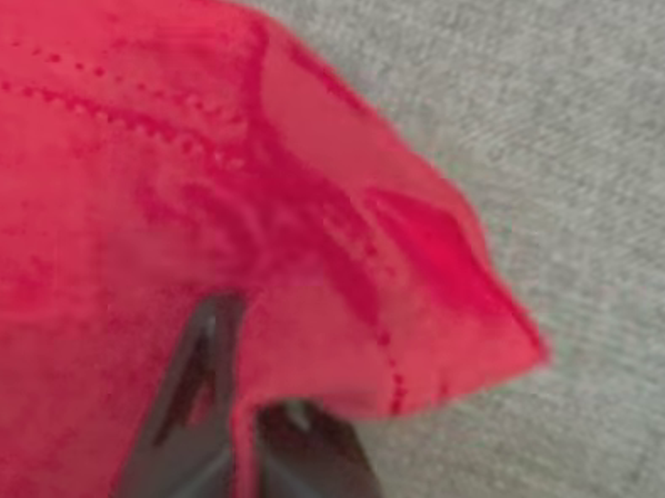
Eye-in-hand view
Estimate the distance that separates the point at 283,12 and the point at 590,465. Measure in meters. 0.067 m
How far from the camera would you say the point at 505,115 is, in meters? 0.107 m
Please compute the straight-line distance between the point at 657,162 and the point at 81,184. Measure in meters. 0.072 m
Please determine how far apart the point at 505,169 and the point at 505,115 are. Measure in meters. 0.007 m
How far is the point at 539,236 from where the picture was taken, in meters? 0.105 m
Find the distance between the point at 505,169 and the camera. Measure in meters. 0.106 m
